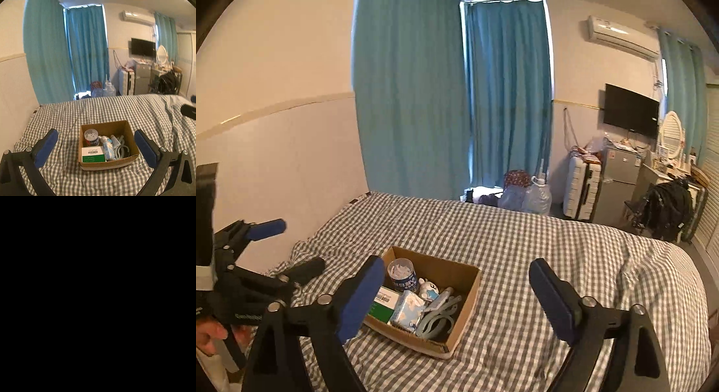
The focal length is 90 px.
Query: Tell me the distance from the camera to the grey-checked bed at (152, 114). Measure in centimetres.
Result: 52.9
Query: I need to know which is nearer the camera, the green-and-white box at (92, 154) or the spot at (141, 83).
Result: green-and-white box at (92, 154)
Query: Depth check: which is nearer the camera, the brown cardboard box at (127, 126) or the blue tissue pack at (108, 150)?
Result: blue tissue pack
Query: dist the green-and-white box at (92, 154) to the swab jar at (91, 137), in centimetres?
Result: 8.0
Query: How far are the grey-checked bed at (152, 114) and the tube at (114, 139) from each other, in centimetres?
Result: 32.4
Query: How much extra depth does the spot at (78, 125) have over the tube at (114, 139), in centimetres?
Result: 12.7
